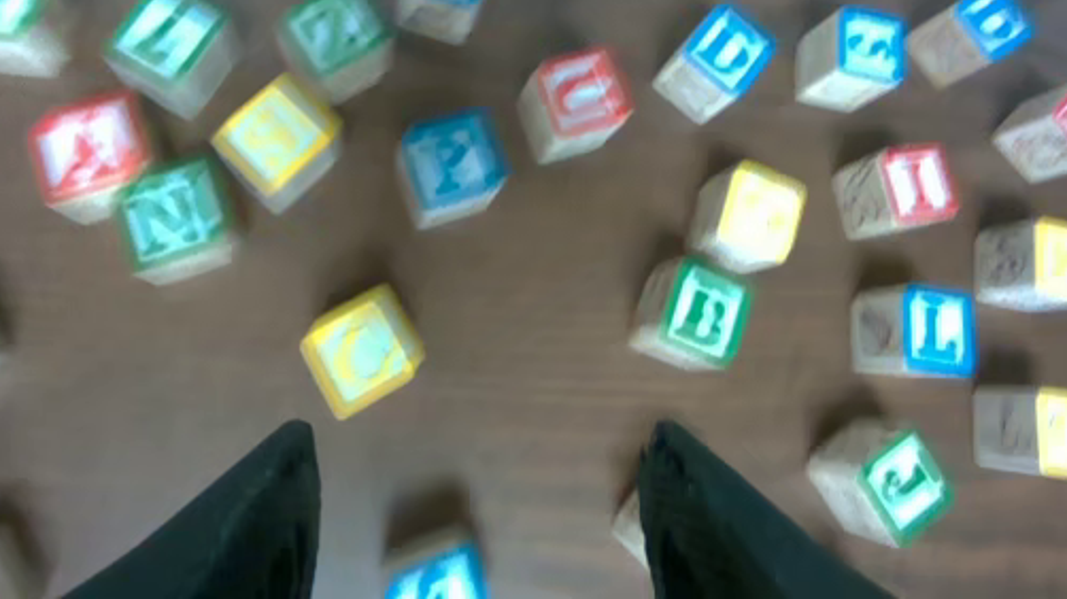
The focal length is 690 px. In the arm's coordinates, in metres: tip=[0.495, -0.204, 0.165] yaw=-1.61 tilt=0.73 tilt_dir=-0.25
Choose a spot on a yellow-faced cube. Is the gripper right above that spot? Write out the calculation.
Yellow-faced cube: pixel (364, 347)
Where the gripper would land: (387, 419)
Offset right in the image ≈ -0.011 m
Offset up in the image ≈ 0.025 m
Image right, in the arm's axes = (cos(yaw), sin(yaw)) = (cos(-1.61), sin(-1.61)) = (-0.039, -0.999)
Image up, in the arm's axes = (-sin(yaw), cos(yaw)) = (0.999, -0.039)
Move = offset right × image right + offset up × image up = -0.011 × (-0.039, -0.999) + 0.025 × (0.999, -0.039) = (0.025, 0.010) m
New position = tip + move = (0.495, -0.204) + (0.025, 0.010) = (0.520, -0.194) m
Length of the move = √(0.025² + 0.010²) = 0.027 m
Lined up (within 0.02 m)? 0.027 ≥ 0.02, so no
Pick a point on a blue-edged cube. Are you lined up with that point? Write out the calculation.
Blue-edged cube: pixel (449, 162)
Where the gripper would land: (387, 419)
Offset right in the image ≈ 0.016 m
Offset up in the image ≈ 0.091 m
Image right, in the arm's axes = (cos(yaw), sin(yaw)) = (cos(-1.61), sin(-1.61)) = (-0.039, -0.999)
Image up, in the arm's axes = (-sin(yaw), cos(yaw)) = (0.999, -0.039)
Move = offset right × image right + offset up × image up = 0.016 × (-0.039, -0.999) + 0.091 × (0.999, -0.039) = (0.090, -0.020) m
New position = tip + move = (0.495, -0.204) + (0.090, -0.020) = (0.585, -0.224) m
Length of the move = √(0.090² + (-0.020)²) = 0.092 m
Lined up (within 0.02 m)? 0.092 ≥ 0.02, so no
